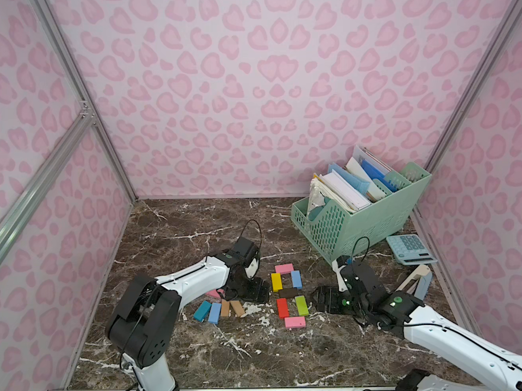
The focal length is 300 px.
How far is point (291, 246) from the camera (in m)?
1.08
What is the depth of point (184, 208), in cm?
121.2
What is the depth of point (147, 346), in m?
0.47
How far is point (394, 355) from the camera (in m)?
0.83
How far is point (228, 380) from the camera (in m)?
0.80
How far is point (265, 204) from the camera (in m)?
1.22
